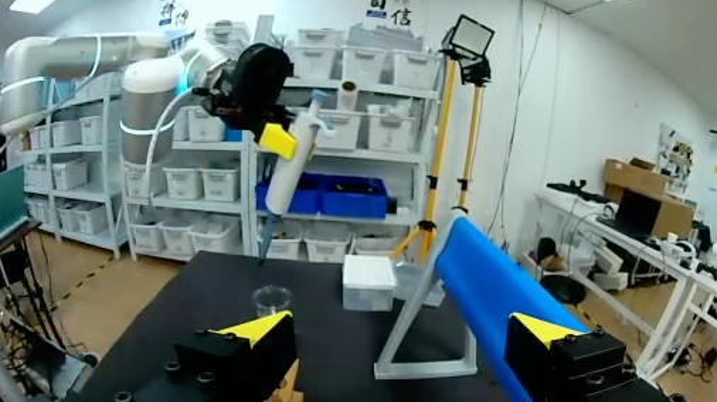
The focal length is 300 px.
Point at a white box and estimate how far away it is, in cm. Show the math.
Position in the image: (370, 283)
Opposite edges: (343, 283), (396, 283)
Size in pixels = 396 - 343 = 53 px
Physical size ≈ 10.2 cm
Distance = focal length * physical size / size in pixels = 300 * 10.2 / 53 = 57.7 cm
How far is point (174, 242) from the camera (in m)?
1.712
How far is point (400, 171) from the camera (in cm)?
241.6
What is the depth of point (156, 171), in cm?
167.2
